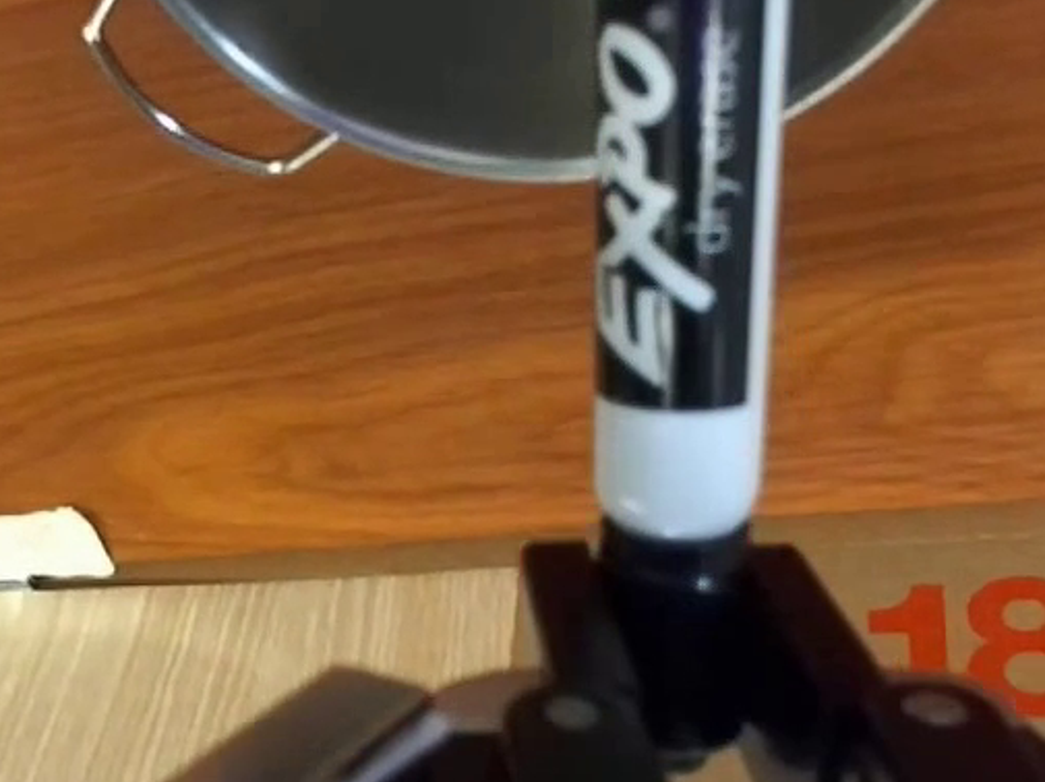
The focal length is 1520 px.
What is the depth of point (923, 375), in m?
0.287
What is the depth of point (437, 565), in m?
0.355
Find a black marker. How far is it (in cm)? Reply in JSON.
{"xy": [679, 205], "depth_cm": 13.9}
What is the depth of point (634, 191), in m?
0.140
